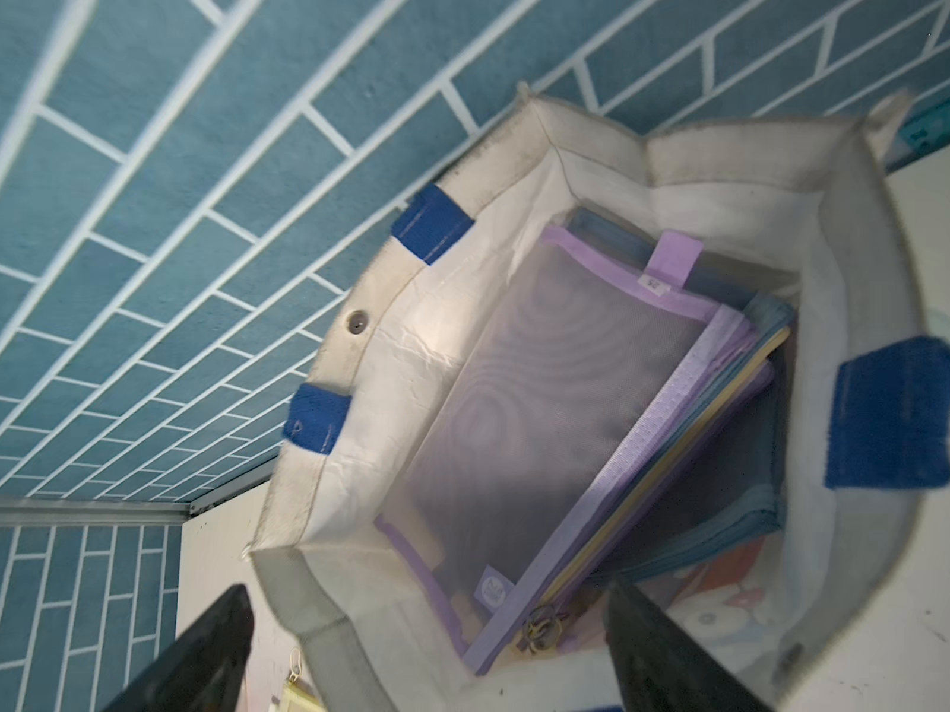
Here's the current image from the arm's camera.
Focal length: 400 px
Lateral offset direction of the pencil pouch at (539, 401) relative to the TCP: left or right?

Right

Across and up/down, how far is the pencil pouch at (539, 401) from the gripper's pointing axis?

Right by 7.1 cm, then down by 3.6 cm

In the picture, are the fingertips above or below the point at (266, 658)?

Above

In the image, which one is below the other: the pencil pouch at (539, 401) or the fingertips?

The fingertips

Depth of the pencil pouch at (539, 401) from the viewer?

23.9 cm

